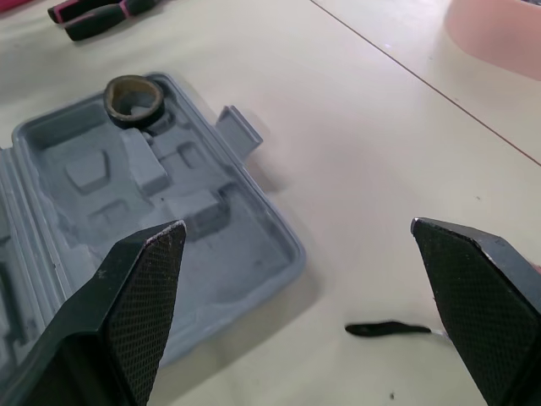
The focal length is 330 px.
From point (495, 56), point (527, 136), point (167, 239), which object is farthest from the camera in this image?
point (495, 56)

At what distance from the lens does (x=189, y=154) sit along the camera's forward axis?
23.2 cm

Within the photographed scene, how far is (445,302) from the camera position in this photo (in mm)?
84

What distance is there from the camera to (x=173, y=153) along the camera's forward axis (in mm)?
233

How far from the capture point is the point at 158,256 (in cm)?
8.0

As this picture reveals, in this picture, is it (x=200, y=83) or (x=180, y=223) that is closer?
(x=180, y=223)

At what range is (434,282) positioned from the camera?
89 millimetres

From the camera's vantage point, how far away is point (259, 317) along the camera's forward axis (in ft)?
0.582

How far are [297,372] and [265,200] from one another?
0.094m

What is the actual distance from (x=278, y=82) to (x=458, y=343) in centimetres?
25.0

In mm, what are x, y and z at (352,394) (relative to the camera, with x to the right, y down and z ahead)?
(40, 93, 160)

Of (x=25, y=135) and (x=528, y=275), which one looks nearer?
(x=528, y=275)

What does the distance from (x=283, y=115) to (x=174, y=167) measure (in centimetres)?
9.5

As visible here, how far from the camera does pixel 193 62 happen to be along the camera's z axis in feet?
0.983

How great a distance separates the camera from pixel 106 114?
25.4 centimetres

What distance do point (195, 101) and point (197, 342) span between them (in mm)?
192

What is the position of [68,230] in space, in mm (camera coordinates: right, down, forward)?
(-125, 16, 203)

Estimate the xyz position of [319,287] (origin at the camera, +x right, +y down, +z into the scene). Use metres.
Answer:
(0.028, 0.046, 0.187)

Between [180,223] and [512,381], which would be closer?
[512,381]

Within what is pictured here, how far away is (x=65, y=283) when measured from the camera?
0.586 feet

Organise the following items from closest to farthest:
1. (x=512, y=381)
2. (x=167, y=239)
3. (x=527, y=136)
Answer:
(x=512, y=381) → (x=167, y=239) → (x=527, y=136)

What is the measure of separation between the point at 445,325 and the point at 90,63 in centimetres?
34.4

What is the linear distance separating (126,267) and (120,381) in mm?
21
